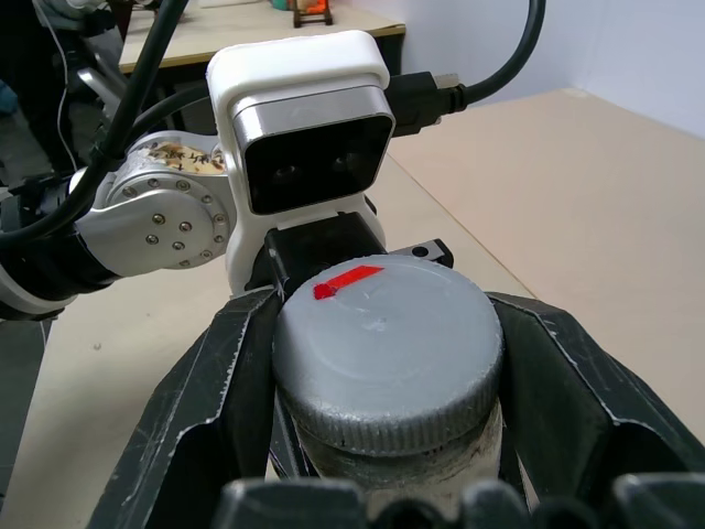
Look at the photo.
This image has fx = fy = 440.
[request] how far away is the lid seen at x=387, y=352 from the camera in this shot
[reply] ~3.3 inches
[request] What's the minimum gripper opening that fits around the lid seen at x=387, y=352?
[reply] ~1.7 inches
